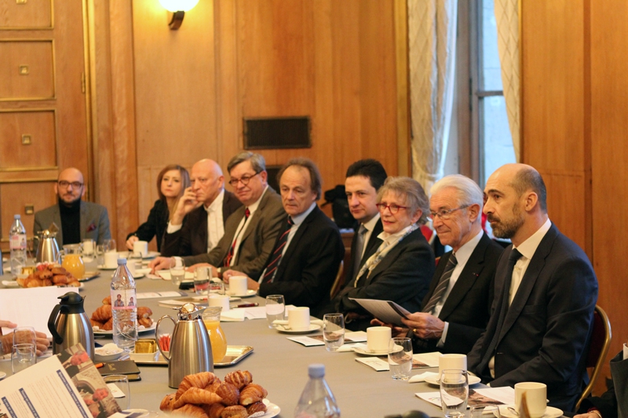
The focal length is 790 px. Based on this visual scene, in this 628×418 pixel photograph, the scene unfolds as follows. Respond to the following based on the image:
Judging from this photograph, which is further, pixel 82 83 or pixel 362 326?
pixel 82 83

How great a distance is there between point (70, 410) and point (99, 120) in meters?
5.51

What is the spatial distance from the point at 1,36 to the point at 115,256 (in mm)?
2849

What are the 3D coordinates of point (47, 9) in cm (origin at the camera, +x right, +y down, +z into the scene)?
(-229, -171, 681)

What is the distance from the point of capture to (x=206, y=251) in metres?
5.96

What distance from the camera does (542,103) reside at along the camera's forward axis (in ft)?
15.4

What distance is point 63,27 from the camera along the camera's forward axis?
6852 mm

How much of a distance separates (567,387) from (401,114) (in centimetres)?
435

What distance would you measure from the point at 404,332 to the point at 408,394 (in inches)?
45.2

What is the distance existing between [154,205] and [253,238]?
1.82 meters

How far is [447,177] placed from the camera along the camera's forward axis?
11.7ft

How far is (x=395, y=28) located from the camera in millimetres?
6766

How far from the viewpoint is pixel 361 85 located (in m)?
7.13

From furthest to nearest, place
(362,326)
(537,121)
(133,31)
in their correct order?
1. (133,31)
2. (537,121)
3. (362,326)

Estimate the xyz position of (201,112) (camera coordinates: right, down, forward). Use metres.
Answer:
(-0.99, -0.85, 6.98)

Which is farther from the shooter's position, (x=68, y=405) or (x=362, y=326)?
(x=362, y=326)

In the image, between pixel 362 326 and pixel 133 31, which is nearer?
pixel 362 326

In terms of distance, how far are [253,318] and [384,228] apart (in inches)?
35.5

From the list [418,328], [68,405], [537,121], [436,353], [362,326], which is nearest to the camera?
[68,405]

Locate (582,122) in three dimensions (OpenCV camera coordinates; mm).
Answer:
(1474, -475, 4355)

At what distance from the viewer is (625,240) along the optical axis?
4.03 meters

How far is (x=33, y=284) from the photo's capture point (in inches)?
149

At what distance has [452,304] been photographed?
329 cm
